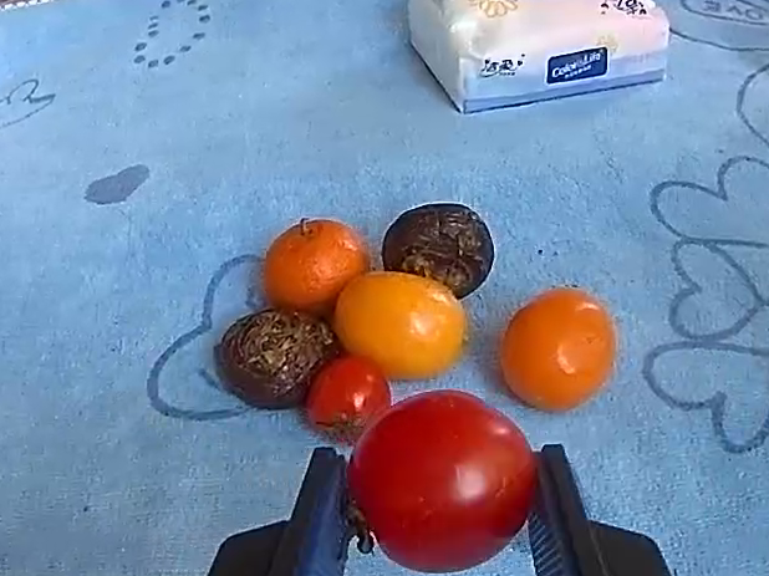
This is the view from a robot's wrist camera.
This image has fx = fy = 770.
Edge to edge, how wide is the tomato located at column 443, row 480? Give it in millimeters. About 27 millimeters.
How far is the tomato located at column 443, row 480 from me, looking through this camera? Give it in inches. It's about 4.2 inches away.
